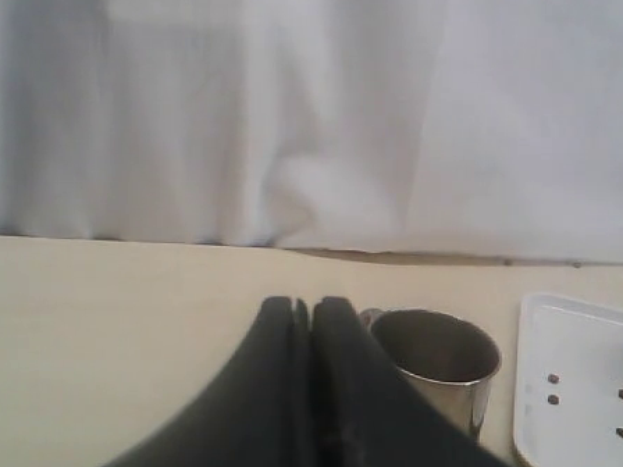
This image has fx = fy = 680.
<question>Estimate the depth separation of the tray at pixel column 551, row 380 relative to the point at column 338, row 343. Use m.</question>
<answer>0.444 m farther.</answer>
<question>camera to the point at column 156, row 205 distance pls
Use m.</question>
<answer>About 0.680 m from the camera.</answer>
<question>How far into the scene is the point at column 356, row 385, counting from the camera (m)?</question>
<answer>Maybe 0.086 m.</answer>
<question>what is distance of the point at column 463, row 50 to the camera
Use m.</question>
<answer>The camera is 0.643 m from the point at column 463, row 50.</answer>
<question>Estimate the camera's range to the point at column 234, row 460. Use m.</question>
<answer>It's about 0.068 m away.</answer>
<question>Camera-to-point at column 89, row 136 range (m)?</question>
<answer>The depth is 0.644 m.</answer>
